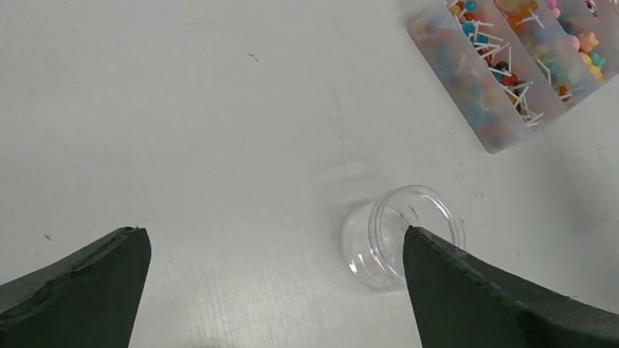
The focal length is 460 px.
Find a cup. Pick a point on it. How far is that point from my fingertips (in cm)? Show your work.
Where the fingertips would meet: pixel (273, 238), depth ≈ 14.9 cm
Cup: pixel (411, 205), depth ≈ 39.4 cm
Forward = object depth - fingertip depth = 39.4 - 14.9 = 24.5 cm
Right of the fingertips ≈ 11.5 cm
Down from the fingertips ≈ 0.2 cm
Total distance = sqrt(forward^2 + right^2 + down^2) = sqrt(24.5^2 + 11.5^2 + 0.2^2) = 27.1 cm
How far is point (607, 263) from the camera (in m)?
0.508
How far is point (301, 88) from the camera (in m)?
0.447
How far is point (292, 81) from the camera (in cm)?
44.6
